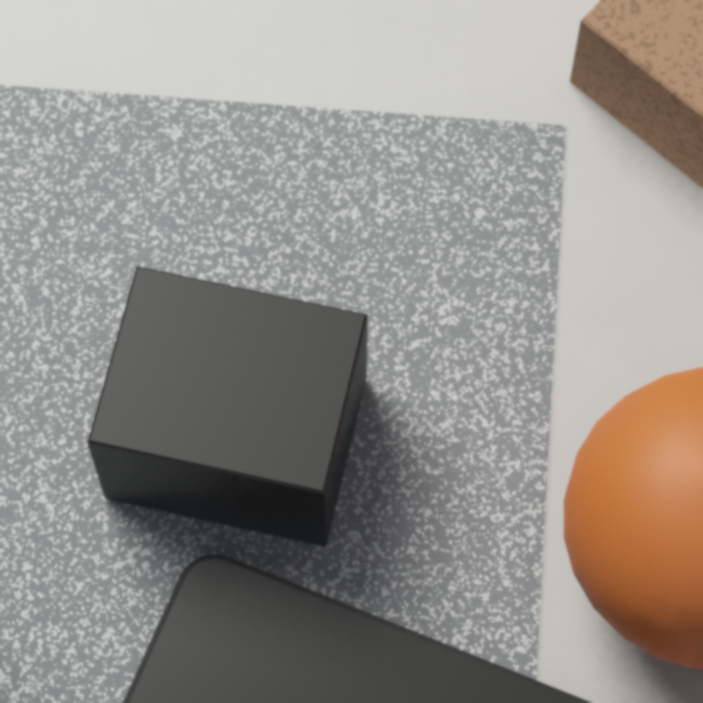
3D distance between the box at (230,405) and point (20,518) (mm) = 84
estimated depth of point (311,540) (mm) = 705
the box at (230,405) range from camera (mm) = 669
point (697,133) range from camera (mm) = 724
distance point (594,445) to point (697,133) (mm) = 115
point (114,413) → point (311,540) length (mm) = 74
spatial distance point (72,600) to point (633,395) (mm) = 171
